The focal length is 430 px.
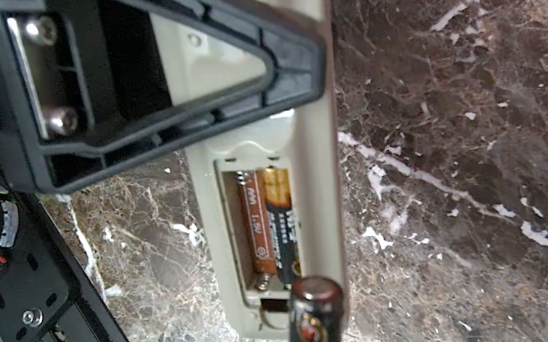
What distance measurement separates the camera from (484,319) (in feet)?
0.795

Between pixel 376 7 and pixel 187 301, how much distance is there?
0.783 feet

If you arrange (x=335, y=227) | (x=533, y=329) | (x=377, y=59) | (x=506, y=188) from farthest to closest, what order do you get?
(x=377, y=59)
(x=506, y=188)
(x=533, y=329)
(x=335, y=227)

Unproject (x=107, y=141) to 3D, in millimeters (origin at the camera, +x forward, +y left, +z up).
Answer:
(119, 44, 7)

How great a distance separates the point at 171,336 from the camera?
0.310m

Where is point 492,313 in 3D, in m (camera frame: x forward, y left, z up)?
(0.241, -0.130, -0.079)

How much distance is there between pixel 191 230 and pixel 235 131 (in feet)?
0.683

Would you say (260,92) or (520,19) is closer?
(260,92)

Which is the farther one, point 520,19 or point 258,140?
point 520,19

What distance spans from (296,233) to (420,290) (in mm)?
153

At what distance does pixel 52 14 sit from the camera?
0.107 meters

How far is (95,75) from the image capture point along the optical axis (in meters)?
0.119

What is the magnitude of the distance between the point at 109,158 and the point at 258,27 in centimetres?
5.3

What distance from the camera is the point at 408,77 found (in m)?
0.289

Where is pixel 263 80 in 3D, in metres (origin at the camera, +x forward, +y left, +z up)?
(0.110, 0.002, 0.021)

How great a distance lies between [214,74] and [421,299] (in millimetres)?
200

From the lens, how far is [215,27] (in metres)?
0.106

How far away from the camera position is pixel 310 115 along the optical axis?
124 millimetres

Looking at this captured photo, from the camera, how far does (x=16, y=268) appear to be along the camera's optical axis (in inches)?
14.17

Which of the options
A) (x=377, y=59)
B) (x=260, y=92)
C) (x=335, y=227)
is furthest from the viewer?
(x=377, y=59)

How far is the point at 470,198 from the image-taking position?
0.259m

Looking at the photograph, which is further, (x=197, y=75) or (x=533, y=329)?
(x=533, y=329)

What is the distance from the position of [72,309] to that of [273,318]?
0.246 metres
